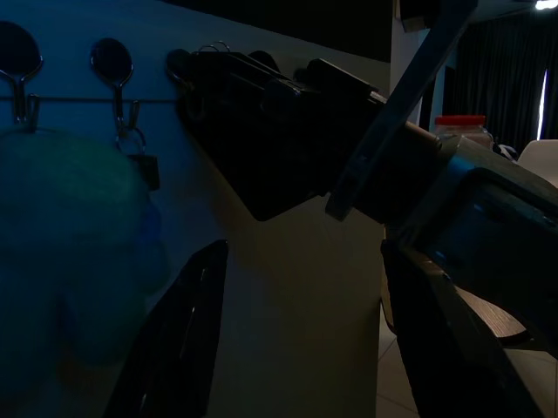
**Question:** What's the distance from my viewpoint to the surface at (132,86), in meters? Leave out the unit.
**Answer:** 0.167

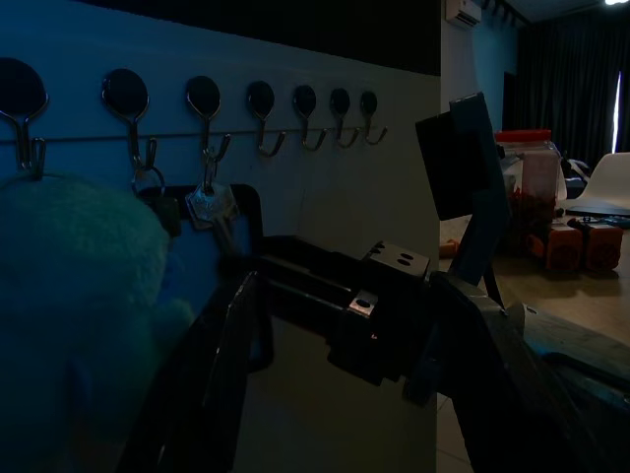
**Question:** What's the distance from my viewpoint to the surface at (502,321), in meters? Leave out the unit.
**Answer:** 0.081

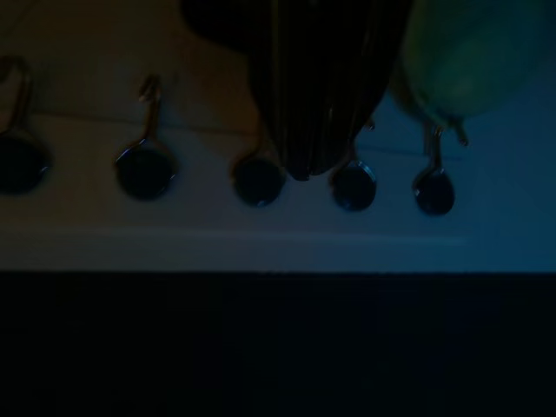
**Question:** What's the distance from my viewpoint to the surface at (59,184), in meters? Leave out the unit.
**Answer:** 0.117

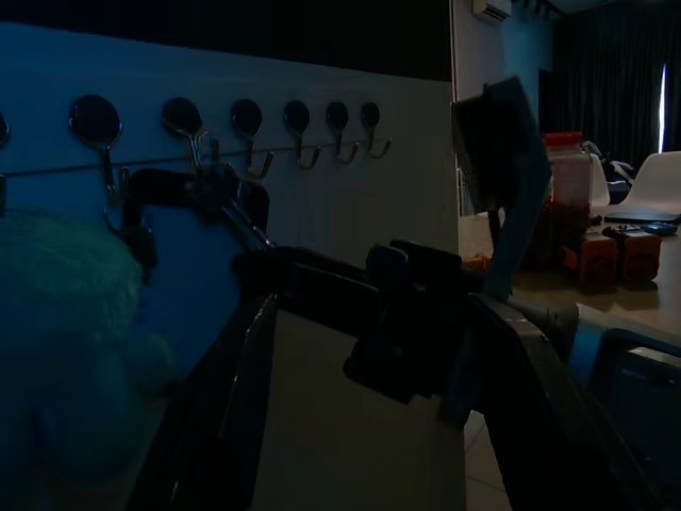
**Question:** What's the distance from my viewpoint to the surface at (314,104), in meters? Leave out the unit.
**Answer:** 0.269

